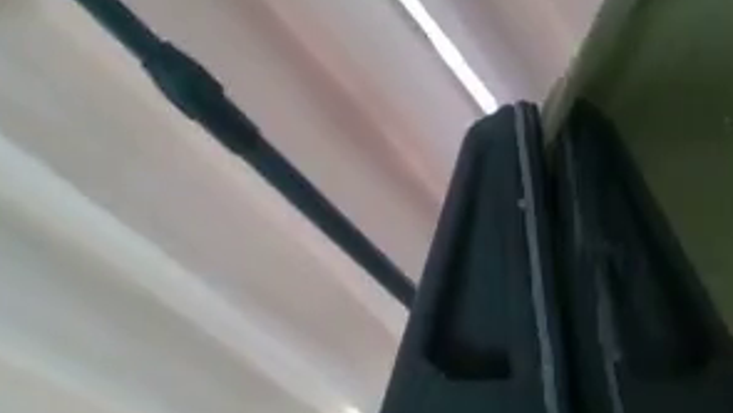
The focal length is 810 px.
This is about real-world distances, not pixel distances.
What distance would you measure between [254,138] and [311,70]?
0.306m

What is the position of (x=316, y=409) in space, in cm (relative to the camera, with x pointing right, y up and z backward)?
(-7.4, -31.1, -129.9)

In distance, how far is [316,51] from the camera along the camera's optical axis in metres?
0.871

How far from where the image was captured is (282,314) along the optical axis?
1084 millimetres

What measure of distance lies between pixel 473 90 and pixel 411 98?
70mm

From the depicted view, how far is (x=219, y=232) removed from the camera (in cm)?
98.5

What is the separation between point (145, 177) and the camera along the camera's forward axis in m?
0.906

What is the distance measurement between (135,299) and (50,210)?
0.187 meters

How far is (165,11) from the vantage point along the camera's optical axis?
0.779 m

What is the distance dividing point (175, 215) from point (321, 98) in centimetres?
21.1

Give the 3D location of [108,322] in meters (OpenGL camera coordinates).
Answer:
(-0.314, -0.140, -1.061)

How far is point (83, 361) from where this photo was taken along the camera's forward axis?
1077 millimetres

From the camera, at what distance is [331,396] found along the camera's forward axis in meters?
1.233

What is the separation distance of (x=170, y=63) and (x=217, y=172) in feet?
1.374

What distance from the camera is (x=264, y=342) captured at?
1.112 m

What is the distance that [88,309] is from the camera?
1040mm

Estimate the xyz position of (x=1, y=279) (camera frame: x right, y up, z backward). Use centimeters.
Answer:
(-40.3, -7.9, -97.2)
